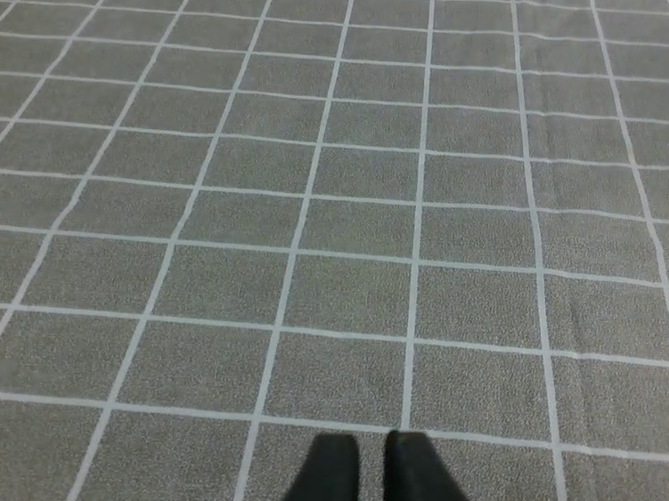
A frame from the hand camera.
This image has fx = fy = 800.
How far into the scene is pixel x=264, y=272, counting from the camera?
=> It's roughly 12.9 inches from the lens.
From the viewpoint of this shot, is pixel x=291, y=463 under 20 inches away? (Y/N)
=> Y.
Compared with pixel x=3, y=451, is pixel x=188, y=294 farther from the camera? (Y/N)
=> Y.
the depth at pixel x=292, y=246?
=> I'd estimate 13.4 inches.
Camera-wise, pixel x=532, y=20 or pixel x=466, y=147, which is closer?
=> Pixel x=466, y=147 is closer.
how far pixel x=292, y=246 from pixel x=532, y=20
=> Around 9.8 inches, point to point.
